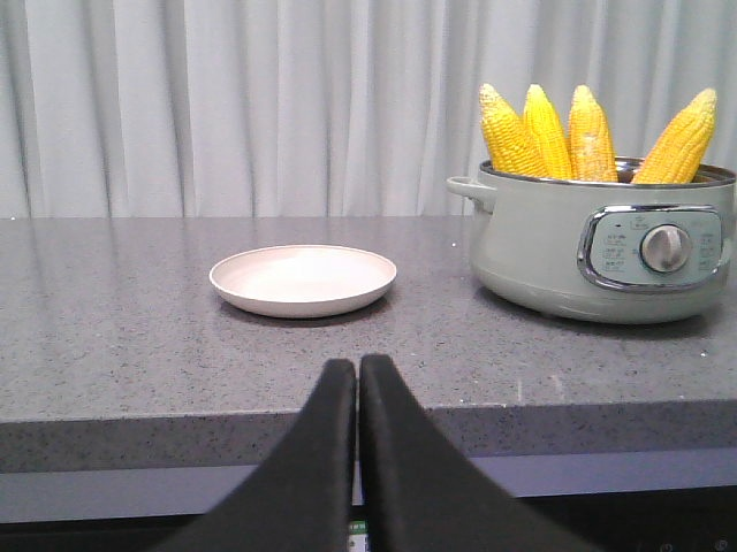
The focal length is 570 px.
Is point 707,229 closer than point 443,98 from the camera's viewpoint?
Yes

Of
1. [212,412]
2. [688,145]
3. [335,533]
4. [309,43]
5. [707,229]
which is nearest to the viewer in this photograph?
[335,533]

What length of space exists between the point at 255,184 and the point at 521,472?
27.65 inches

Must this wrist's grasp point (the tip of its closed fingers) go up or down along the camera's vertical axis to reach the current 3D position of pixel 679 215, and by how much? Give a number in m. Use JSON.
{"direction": "up", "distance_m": 0.060}

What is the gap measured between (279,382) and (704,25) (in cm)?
96.1

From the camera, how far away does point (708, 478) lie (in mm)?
437

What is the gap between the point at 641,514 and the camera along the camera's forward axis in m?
0.441

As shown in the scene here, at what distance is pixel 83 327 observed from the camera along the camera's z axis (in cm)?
52.4

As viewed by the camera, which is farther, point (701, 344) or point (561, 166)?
point (561, 166)

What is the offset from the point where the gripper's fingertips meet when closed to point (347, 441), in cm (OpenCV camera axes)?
(-0.1, -0.2, -3.6)

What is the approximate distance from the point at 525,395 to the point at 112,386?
0.978ft

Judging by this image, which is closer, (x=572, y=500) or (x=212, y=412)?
(x=212, y=412)

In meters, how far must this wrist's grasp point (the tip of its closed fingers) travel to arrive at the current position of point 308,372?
0.326

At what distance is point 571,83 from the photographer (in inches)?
38.22

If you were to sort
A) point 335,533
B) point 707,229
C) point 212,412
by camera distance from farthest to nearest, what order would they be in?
point 707,229 > point 212,412 > point 335,533

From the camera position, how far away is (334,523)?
0.063 meters

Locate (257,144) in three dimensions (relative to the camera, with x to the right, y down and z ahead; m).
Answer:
(-0.166, -0.185, 0.977)

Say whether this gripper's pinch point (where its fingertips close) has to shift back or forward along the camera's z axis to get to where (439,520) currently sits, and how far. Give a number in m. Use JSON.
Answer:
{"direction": "back", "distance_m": 0.057}

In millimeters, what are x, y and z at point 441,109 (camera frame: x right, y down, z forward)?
(144, -237, 947)

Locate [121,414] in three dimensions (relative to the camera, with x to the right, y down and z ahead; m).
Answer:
(-0.155, 0.108, 0.383)

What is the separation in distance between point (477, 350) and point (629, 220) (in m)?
0.163

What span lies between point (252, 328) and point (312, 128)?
52.2 cm

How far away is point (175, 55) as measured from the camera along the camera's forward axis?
36.41 inches

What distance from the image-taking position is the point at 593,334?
0.511 meters

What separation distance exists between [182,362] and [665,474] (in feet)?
1.240

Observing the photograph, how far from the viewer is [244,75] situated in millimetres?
942

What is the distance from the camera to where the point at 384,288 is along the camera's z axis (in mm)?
554
